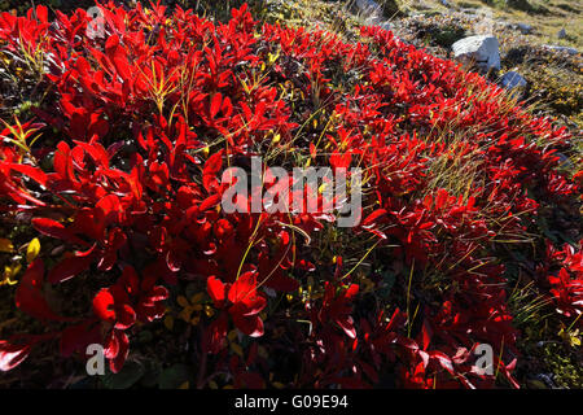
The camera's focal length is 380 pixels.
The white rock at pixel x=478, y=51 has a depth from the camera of 1.57 m.
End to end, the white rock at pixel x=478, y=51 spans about 0.20 m.
